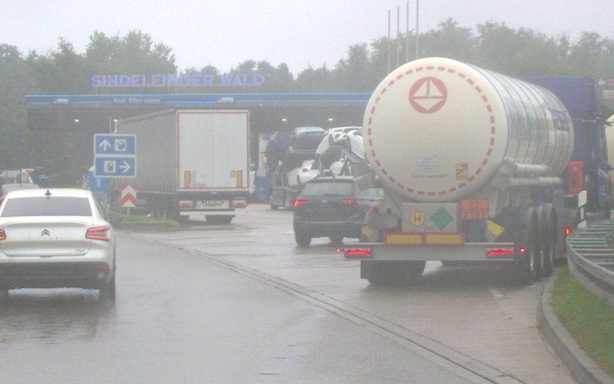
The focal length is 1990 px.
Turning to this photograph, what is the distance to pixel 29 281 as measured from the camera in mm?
24905

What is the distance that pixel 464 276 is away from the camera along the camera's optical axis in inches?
1104

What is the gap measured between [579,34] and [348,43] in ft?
10.6

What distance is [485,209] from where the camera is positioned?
27.9 metres

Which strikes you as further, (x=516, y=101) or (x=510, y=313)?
(x=516, y=101)

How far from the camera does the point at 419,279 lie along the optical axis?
28.0m

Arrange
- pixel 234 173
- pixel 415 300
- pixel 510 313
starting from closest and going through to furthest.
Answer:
1. pixel 510 313
2. pixel 415 300
3. pixel 234 173

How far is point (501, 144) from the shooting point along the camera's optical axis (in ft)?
92.3

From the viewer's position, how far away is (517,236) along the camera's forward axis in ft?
92.2

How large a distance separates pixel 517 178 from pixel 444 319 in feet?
19.4

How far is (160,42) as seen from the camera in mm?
70668

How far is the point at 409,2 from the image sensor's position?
28.3 metres

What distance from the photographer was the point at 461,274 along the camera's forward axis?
28029mm

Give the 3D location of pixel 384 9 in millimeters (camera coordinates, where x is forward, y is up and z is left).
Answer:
(28294, 2561, -1089)

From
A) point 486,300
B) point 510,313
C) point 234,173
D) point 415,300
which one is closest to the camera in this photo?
point 510,313

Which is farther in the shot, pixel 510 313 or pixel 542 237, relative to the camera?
pixel 542 237

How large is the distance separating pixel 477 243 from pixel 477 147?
1.34 meters

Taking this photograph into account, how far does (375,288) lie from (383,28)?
366 centimetres

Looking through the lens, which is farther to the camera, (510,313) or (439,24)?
(439,24)

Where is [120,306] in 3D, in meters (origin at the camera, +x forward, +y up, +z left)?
(24.87, -1.42, 2.34)

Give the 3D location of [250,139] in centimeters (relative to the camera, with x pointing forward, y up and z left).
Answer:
(6850, 178, 194)

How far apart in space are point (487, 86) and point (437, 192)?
1644 millimetres

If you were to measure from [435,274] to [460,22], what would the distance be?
3543mm
